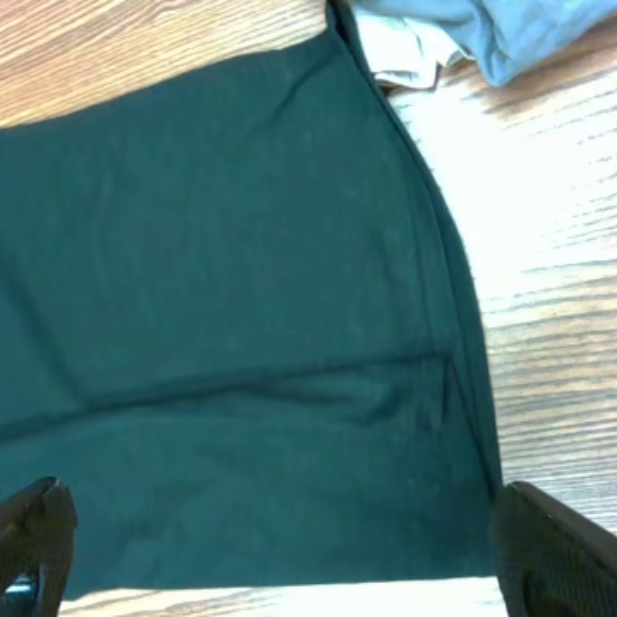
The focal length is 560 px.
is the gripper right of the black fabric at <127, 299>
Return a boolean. true
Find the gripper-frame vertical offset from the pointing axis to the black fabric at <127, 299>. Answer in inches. 3.1 in down
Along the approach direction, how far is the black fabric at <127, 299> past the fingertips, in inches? approximately 10.4 in
